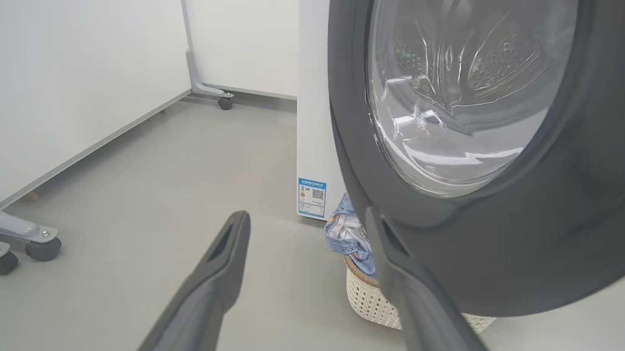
depth from camera for pixel (225, 163)
A. 1471 millimeters
B. 994 millimeters
B

pixel (274, 112) vs the white panel at (33, 41), which is further away
A. pixel (274, 112)
B. the white panel at (33, 41)
A

How much farther into the scene does pixel (68, 189) lie than pixel (30, 36)?
A. 334 millimeters
B. 166 millimeters
B

Of pixel (390, 314) and pixel (38, 169), which sits deeper in the scene?
A. pixel (390, 314)
B. pixel (38, 169)
B

Depth to pixel (235, 172), please.
A. 948 millimeters
B. 1586 millimeters
C. 2654 millimeters
D. 4440 millimeters
A

Based on this photo, what's the distance between the white panel at (33, 41) and pixel (38, 169)?
A. 688 millimeters
B. 317 millimeters
B

